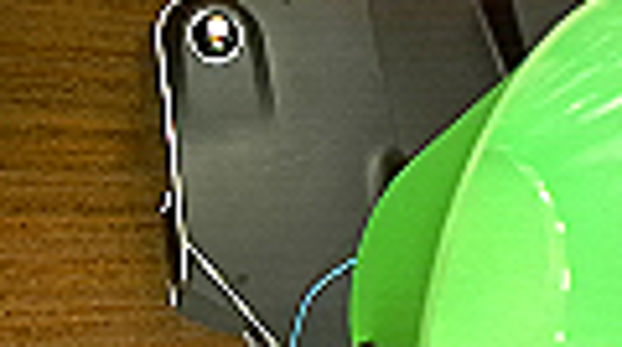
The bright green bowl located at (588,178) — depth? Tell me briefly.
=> About 18.8 cm.
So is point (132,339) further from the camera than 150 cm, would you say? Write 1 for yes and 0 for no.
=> 0
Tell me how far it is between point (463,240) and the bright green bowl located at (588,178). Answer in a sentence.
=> My estimate is 5.9 cm.
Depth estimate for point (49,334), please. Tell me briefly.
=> 66.1 cm.
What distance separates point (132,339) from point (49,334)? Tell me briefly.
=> roughly 11.4 cm
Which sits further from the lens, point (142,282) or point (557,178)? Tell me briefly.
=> Farther: point (142,282)
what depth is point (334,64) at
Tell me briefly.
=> Somewhere near 50.3 cm.
